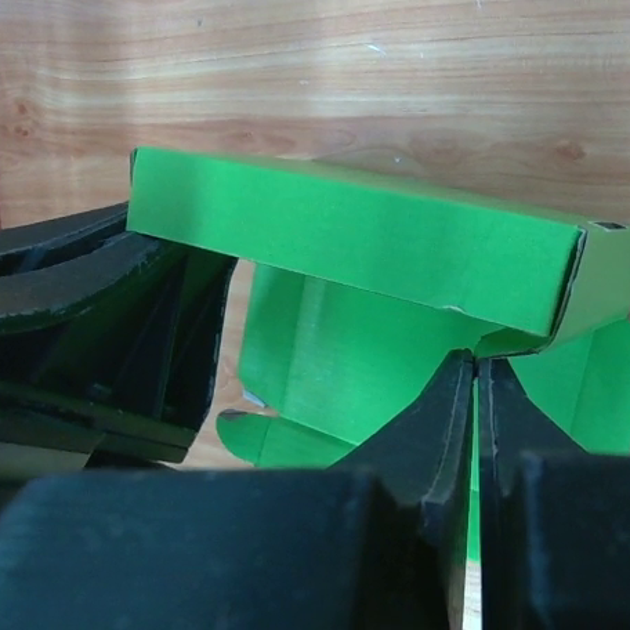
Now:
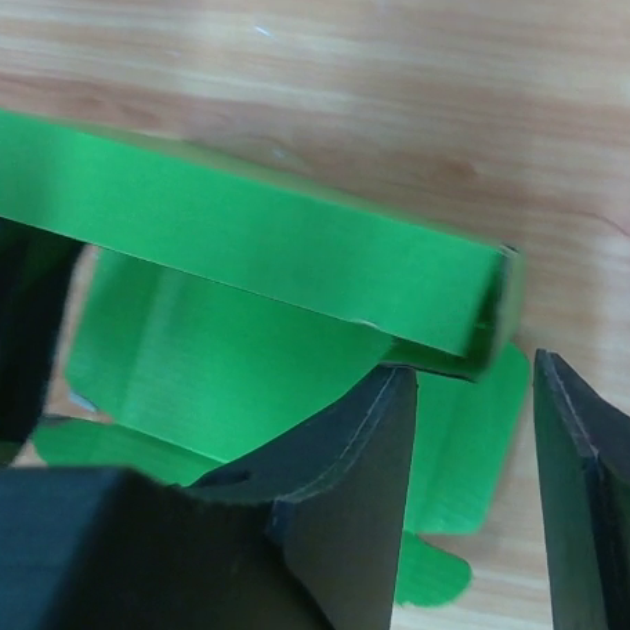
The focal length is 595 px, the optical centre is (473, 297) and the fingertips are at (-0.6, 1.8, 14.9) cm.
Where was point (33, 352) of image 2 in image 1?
[200, 352]
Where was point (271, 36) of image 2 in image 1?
[383, 51]
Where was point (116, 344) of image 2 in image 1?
[276, 347]
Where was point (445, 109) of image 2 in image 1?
[549, 95]
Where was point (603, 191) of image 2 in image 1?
out of view
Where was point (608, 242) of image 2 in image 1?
out of view
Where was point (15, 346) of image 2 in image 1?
[189, 348]
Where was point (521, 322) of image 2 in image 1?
out of view
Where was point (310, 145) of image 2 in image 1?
[424, 148]
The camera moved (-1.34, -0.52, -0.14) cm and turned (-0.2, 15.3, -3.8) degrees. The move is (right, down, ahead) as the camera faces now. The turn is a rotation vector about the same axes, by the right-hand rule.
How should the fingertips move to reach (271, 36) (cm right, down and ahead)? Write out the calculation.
Same point in image 1: (383, 51)
Lens distortion: small
Without the rotation = (383, 51) rotated by (0.2, -15.3, 3.8) degrees = (228, 18)
Shift in x = 228 - 271 = -43 px
Pixels from centre = 228 - 473 = -245 px
Depth = (focal length * move right - pixels from centre * move ahead) / shift = (595 * (-1.34) - (-245) * (-0.14)) / (-43) = (-797.3 - 34.3) / (-43) = -831.6 / (-43) = 19.3 cm
Right of the camera = (x - centre x) * depth / focal length = (271 - 473) * 19.3 / 595 = -6.6 cm
Down from the camera = (y - centre y) * depth / focal length = (36 - 297) * 19.3 / 595 = -8.5 cm
Offset = (right, down, depth) - fingertips = (-6.6, -8.5, 19.3) - (-0.6, 1.8, 14.9) = (-6.0, -10.3, 4.4) cm
Between the fingers? no
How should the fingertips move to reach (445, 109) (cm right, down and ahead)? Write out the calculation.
Same point in image 1: (549, 95)
Lens distortion: small
Without the rotation = (549, 95) rotated by (0.2, -15.3, 3.8) degrees = (403, 93)
Shift in x = 403 - 445 = -42 px
Pixels from centre = 403 - 473 = -70 px
Depth = (focal length * move right - pixels from centre * move ahead) / shift = (595 * (-1.34) - (-70) * (-0.14)) / (-42) = (-797.3 - 9.8) / (-42) = -807.1 / (-42) = 19.2 cm
Right of the camera = (x - centre x) * depth / focal length = (445 - 473) * 19.2 / 595 = -0.9 cm
Down from the camera = (y - centre y) * depth / focal length = (109 - 297) * 19.2 / 595 = -6.1 cm
Offset = (right, down, depth) - fingertips = (-0.9, -6.1, 19.2) - (-0.6, 1.8, 14.9) = (-0.3, -7.9, 4.3) cm
Between the fingers? no
